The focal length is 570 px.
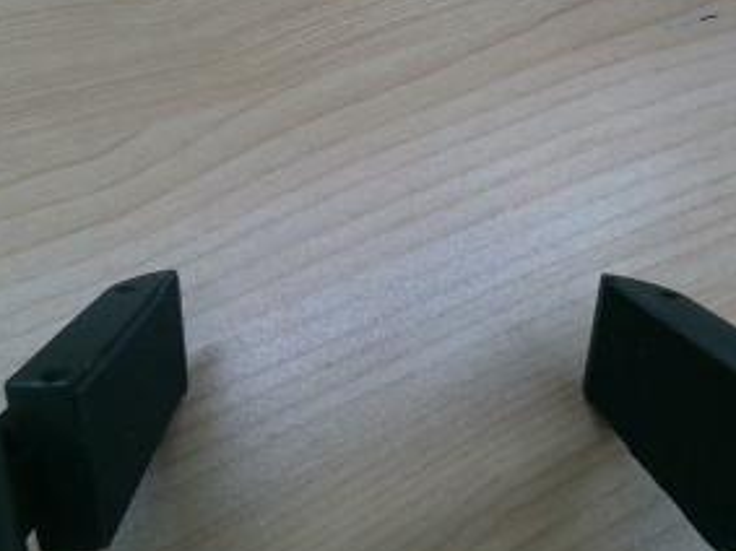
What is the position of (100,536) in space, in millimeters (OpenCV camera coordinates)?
(-31, 30, 63)

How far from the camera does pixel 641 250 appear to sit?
129 mm

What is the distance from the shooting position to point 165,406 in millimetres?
82

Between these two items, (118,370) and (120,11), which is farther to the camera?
(120,11)

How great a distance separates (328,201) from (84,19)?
0.092m

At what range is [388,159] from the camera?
0.136 m

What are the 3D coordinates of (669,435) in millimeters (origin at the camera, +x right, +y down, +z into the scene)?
(40, 22, 78)

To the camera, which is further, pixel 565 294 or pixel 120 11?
pixel 120 11

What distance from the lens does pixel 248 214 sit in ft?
0.415

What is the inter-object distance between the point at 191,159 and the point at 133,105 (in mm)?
24

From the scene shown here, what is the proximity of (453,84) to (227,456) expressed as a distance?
106mm

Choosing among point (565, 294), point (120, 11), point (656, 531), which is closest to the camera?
point (656, 531)

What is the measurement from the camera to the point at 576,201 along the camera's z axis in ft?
0.439

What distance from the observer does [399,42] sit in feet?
0.506

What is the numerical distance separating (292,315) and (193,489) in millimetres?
38

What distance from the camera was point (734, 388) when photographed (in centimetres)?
6.7

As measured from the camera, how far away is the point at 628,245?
0.129 metres

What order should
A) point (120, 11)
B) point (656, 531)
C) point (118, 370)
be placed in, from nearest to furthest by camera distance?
point (118, 370)
point (656, 531)
point (120, 11)

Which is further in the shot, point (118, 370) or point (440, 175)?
point (440, 175)

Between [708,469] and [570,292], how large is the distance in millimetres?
55

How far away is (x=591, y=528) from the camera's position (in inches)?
4.04

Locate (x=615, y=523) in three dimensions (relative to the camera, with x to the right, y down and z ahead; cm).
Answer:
(4.4, 4.4, 10.3)

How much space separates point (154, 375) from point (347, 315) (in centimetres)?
4.8
